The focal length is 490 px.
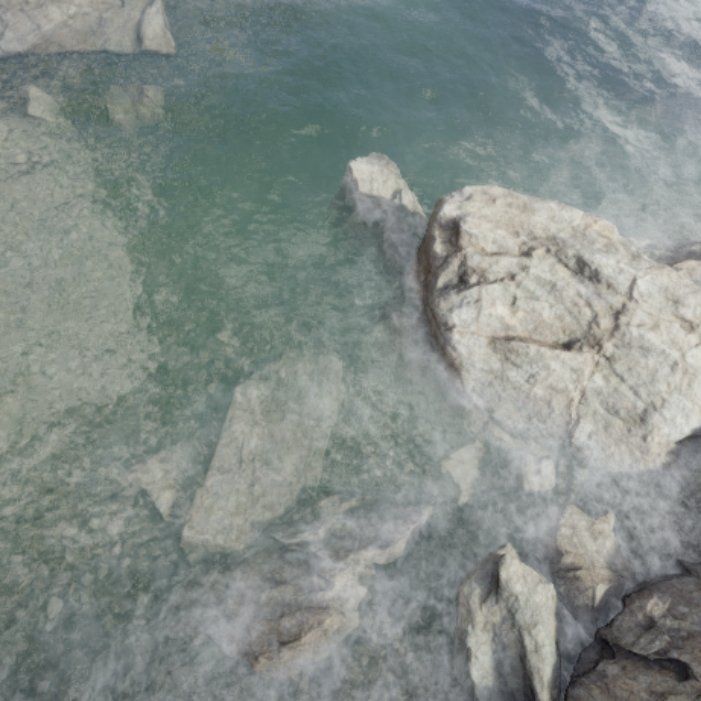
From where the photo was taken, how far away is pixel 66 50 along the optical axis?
12.1 metres

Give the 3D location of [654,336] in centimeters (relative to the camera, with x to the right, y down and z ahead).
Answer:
(544, -29, 908)

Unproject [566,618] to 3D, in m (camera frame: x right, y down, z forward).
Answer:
(3.53, 4.37, 8.57)

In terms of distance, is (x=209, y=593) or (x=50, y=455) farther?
(x=50, y=455)

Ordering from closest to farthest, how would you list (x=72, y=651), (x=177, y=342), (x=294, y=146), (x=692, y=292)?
1. (x=72, y=651)
2. (x=692, y=292)
3. (x=177, y=342)
4. (x=294, y=146)

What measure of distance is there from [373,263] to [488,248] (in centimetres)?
361

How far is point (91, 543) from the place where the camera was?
857 centimetres

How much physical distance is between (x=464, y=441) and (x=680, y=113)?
15.1 metres

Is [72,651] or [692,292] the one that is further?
[692,292]

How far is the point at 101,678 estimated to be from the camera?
304 inches

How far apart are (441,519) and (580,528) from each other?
2349 millimetres

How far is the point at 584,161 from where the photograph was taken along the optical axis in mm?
15175

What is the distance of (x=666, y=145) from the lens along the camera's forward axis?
1603 cm

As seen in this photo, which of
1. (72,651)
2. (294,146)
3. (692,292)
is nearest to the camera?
(72,651)

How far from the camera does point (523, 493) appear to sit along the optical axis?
31.7 feet

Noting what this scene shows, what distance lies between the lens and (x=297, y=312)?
11292 mm

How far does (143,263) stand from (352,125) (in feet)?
23.8

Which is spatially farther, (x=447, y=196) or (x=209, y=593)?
(x=447, y=196)

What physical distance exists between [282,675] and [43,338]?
25.5ft

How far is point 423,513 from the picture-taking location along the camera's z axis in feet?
30.0

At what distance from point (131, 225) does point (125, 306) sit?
213 cm

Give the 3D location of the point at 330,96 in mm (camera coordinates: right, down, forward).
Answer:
(-610, -7615, 14018)

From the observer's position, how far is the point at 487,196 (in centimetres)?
934
